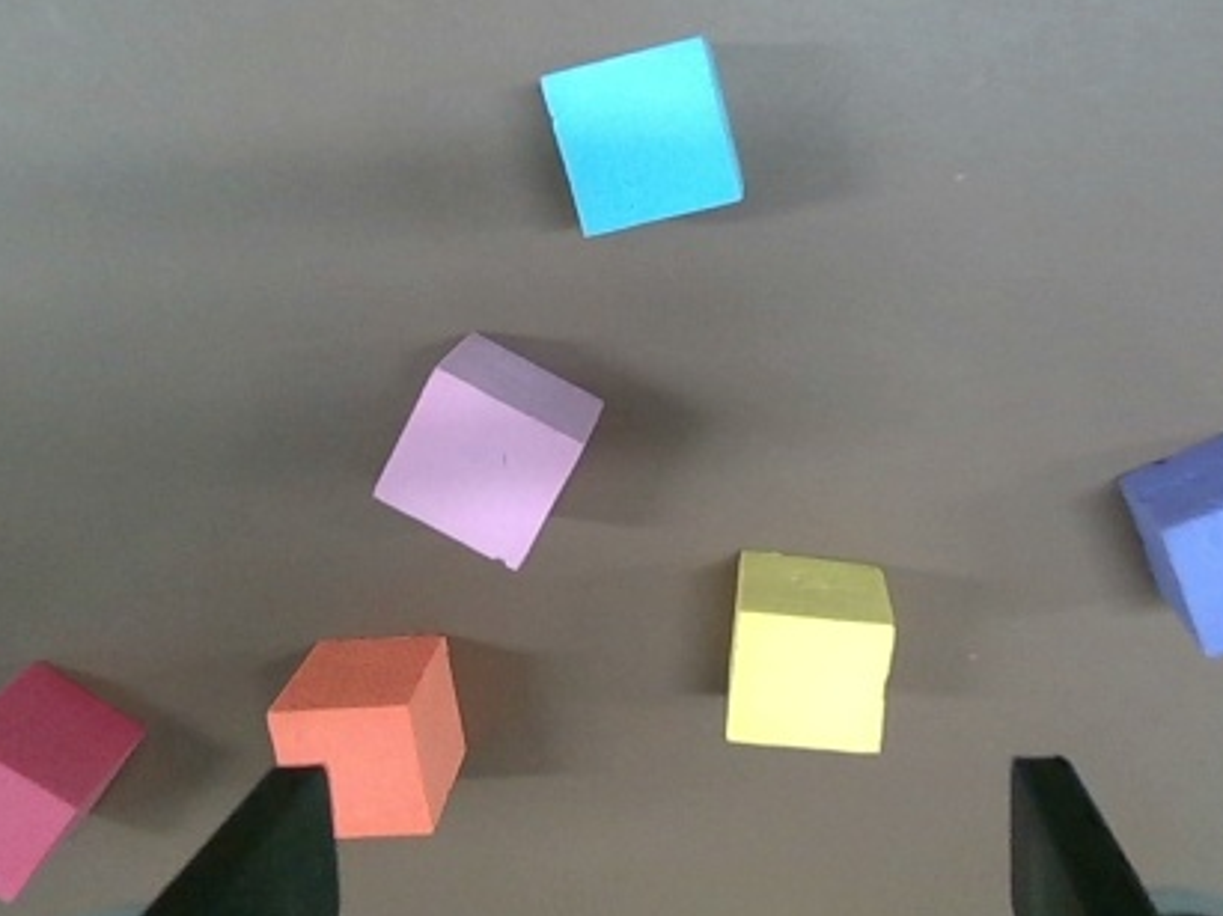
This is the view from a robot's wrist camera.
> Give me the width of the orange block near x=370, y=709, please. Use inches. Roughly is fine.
Approx. 3 in
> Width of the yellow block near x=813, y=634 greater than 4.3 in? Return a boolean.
False
